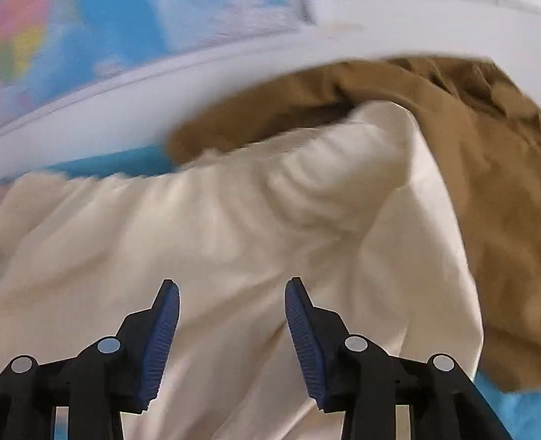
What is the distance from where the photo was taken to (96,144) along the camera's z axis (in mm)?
347

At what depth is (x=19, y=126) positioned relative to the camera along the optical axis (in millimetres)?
335

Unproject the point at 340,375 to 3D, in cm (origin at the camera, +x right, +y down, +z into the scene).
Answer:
(2.0, 4.1, 7.3)

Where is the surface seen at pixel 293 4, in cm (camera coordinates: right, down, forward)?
(2.6, -18.1, 21.4)

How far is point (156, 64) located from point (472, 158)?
28.9 cm

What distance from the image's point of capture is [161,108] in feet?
0.99

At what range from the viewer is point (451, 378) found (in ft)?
0.21

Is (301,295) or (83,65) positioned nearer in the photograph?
(301,295)

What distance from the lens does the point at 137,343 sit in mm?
76

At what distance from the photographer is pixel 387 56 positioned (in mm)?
231

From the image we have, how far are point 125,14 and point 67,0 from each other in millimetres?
80

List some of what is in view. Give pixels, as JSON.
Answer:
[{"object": "mustard-brown garment", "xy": [515, 208]}]

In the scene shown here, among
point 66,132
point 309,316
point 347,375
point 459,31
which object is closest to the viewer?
point 347,375

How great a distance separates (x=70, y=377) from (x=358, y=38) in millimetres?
289

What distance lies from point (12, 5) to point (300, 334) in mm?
447

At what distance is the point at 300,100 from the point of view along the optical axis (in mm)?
203

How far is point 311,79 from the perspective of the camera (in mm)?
199

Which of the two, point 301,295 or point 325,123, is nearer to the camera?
point 301,295
